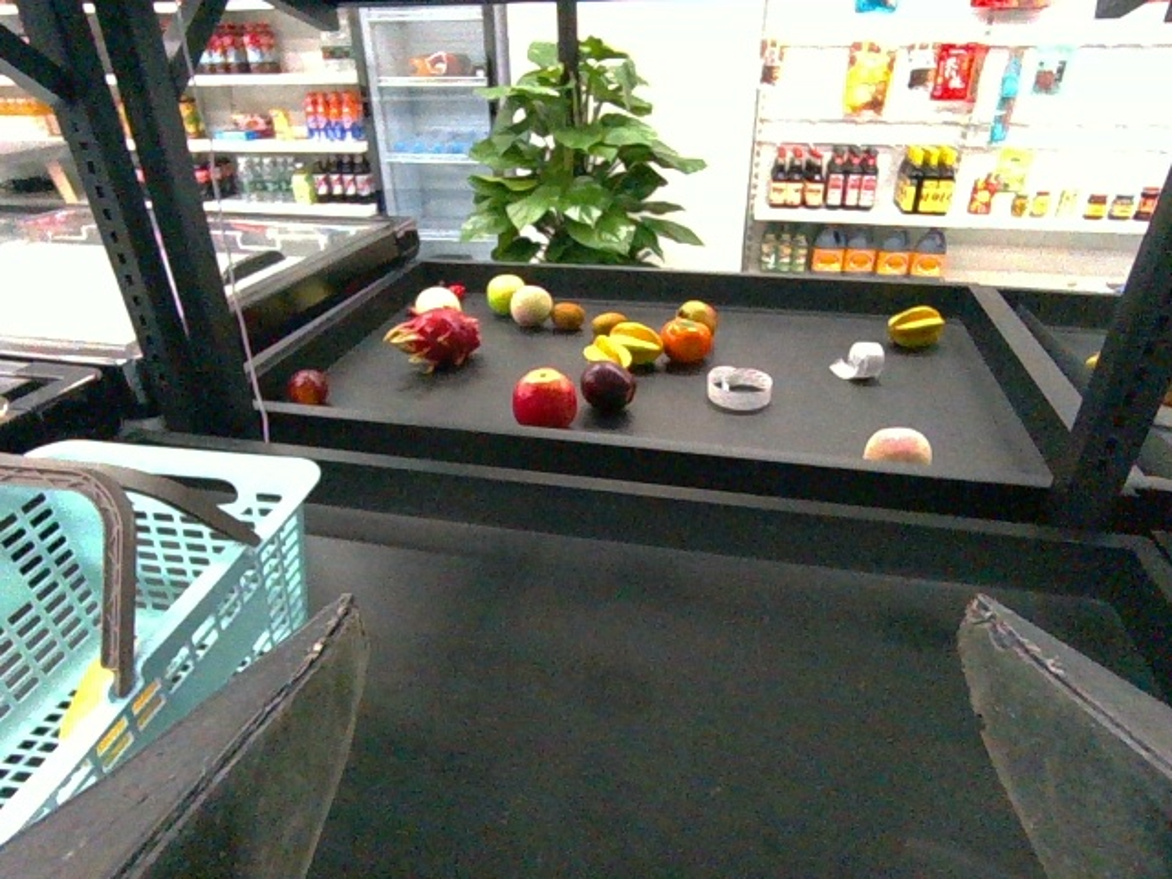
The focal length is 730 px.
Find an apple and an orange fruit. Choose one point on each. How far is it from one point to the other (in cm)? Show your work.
Apple: at (542, 394), depth ≈ 106.8 cm
Orange fruit: at (685, 337), depth ≈ 126.8 cm
Difference across the image ≈ 26.2 cm
Depth difference = 126.8 - 106.8 = 20.0 cm
Straight-line distance = √(difference across the image² + depth difference²) = √(26.2² + 20.0²) = 33.0 cm
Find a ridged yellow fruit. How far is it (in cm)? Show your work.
Position in the image: (918, 328)
Edge pixels: (889, 327), (944, 327)
Size in the image = 944 - 889 = 55 px
True size ≈ 9.3 cm
Depth = focal length · true size / size in the image = 730 · 9.3 / 55 = 123.4 cm
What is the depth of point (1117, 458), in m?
0.712
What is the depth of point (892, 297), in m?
1.453
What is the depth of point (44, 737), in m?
0.583
